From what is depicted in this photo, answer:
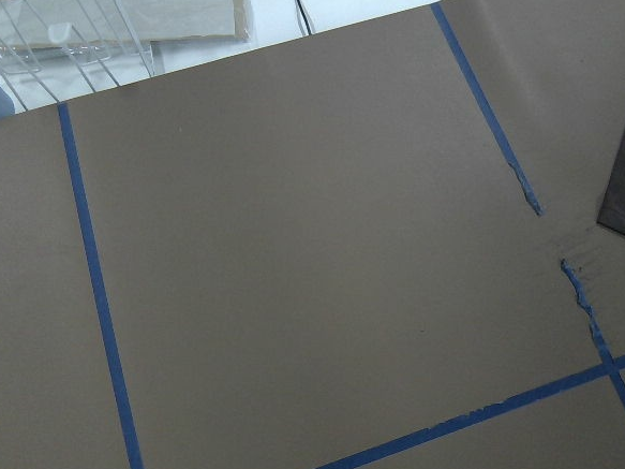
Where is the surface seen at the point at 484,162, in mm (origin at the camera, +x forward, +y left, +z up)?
(486, -167, 70)

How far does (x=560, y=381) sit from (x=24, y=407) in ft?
1.49

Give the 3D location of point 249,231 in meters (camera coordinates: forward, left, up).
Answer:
(0.462, 0.059, 0.003)

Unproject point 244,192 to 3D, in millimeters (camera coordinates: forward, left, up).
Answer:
(474, 64, 40)

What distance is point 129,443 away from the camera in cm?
40.6

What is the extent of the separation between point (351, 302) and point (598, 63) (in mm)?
366

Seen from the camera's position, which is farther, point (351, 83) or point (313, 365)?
point (351, 83)

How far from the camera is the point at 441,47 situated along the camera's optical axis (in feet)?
1.72

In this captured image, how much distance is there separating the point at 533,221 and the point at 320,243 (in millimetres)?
202

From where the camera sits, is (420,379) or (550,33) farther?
(550,33)

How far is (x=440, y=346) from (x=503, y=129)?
226mm

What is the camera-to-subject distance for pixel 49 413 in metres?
0.41

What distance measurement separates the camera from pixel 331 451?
1.334 feet

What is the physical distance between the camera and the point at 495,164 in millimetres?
486

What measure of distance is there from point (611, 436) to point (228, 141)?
42.8 centimetres

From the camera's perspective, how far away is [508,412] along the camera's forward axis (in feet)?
1.37

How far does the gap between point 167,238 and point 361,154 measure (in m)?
0.20

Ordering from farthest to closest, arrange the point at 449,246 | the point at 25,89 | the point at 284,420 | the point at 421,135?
the point at 25,89 > the point at 421,135 > the point at 449,246 > the point at 284,420

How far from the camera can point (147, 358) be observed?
16.80 inches

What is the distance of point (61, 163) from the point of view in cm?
48.0

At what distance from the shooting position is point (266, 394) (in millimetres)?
419

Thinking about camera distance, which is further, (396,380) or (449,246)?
(449,246)

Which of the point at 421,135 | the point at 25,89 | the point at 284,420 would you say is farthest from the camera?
the point at 25,89
